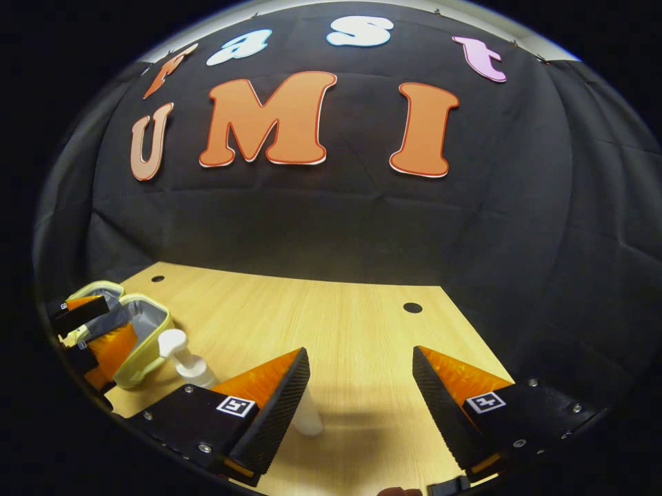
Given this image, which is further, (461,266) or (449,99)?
(461,266)

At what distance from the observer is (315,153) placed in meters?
0.492

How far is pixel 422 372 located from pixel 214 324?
492 mm

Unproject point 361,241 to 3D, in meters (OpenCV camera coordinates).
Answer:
(0.084, -0.021, 0.604)

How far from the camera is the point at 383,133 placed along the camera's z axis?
1.511 ft

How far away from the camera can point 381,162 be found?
0.497 m

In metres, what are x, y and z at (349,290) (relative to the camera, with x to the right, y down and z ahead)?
(0.055, 0.142, 0.639)

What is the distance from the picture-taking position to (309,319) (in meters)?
0.501

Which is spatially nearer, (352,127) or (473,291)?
(352,127)

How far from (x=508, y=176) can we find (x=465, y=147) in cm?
17.7

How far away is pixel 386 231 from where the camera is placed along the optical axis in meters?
0.584

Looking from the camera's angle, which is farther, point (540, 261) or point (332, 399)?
point (540, 261)

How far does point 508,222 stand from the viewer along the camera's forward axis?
50.1cm

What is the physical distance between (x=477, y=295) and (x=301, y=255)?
0.599m

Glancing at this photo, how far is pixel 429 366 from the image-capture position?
0.341 feet

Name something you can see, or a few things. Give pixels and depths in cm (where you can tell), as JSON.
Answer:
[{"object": "tube", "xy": [308, 417]}, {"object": "suitcase", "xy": [146, 358]}, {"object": "pump bottle", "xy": [184, 358]}, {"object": "wooden table", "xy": [339, 310], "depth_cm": 54.2}]

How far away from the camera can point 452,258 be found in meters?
0.611

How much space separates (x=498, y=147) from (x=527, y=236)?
31.1 centimetres
